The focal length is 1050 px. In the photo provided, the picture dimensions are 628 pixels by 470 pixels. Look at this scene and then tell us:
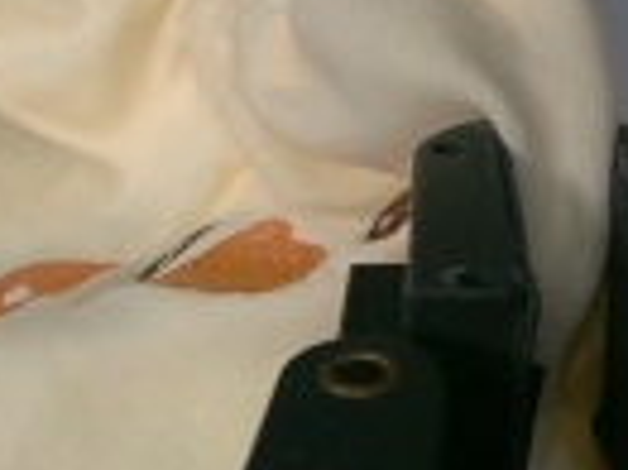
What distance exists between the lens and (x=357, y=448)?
0.209 ft

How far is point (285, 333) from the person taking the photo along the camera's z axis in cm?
12.6

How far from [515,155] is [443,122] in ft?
0.07

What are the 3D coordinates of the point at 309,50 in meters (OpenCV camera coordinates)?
(0.000, -0.026, 0.146)

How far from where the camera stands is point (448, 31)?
0.12 metres

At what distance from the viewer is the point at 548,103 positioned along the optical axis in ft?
0.34

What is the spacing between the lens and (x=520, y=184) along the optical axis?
0.10 meters

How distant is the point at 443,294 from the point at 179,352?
2.57 inches

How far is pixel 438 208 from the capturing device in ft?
0.28

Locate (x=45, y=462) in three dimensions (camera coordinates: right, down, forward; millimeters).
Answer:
(-32, 27, 135)

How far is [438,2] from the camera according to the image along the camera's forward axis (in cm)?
12.5

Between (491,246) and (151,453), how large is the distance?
6.3 cm

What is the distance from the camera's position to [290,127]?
151mm

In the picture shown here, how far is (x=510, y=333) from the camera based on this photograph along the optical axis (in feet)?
0.24

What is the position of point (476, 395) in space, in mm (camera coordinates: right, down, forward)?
(12, 11, 76)
